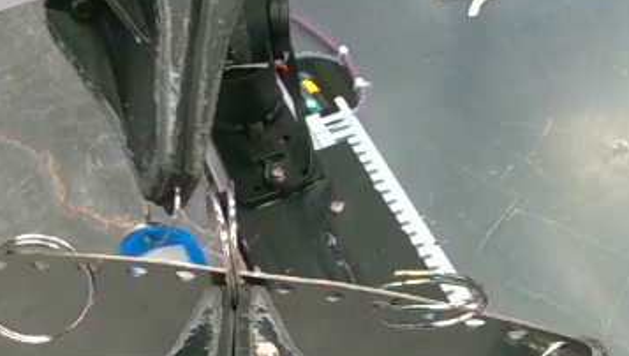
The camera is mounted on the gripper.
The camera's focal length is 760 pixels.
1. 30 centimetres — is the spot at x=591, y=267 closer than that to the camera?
no
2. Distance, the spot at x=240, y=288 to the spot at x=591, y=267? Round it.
~44 centimetres
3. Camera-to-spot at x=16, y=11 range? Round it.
~77 centimetres
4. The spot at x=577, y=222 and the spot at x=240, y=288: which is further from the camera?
the spot at x=577, y=222
